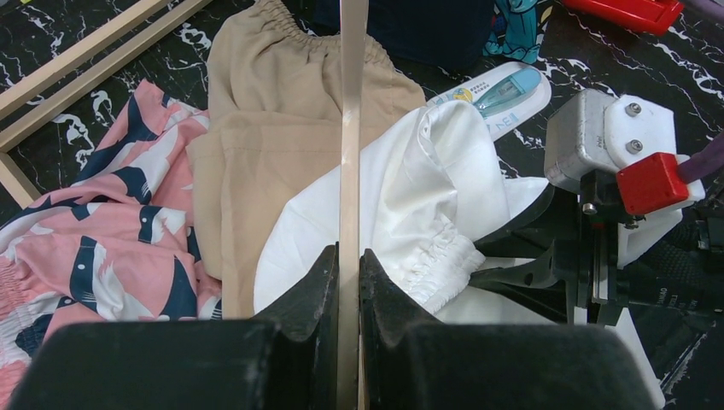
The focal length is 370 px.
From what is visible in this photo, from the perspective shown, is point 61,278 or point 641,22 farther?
point 641,22

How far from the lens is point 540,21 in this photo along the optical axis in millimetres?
390

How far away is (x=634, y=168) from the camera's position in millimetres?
144

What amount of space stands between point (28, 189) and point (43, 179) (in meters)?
0.02

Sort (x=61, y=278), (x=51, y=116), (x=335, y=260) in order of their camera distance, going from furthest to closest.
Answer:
(x=51, y=116), (x=61, y=278), (x=335, y=260)

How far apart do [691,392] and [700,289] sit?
23.1cm

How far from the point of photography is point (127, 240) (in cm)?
30.0

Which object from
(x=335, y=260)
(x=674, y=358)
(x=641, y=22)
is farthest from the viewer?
(x=641, y=22)

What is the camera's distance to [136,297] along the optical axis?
29.1 centimetres

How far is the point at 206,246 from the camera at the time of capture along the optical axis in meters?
0.32

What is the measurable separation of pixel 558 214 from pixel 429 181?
0.305 feet

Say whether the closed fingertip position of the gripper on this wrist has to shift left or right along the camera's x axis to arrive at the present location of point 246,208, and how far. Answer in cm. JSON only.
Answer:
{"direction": "left", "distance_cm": 9.1}

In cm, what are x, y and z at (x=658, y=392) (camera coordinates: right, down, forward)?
(26.7, 16.1, 32.0)

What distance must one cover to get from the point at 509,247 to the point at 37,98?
50.8 centimetres

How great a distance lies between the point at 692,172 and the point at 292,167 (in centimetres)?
27.0

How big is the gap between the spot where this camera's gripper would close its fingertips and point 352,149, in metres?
0.04

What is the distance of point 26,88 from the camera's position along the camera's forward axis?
0.36m

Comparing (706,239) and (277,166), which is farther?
(277,166)

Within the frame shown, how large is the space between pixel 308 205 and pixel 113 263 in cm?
16.3

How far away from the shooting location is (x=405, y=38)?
43.1 cm

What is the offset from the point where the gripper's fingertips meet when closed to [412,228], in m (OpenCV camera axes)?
(0.048, -0.002, 0.141)

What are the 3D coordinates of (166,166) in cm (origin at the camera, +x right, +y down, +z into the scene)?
(-18.4, -4.0, 35.6)

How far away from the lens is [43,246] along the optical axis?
0.28 metres

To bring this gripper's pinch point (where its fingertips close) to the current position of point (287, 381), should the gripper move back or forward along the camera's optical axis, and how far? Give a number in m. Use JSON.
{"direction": "back", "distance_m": 0.105}

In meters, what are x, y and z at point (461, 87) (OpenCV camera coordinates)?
(0.121, -0.138, 0.420)

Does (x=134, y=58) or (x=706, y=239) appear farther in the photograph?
(x=134, y=58)

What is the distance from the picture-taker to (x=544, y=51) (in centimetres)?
44.2
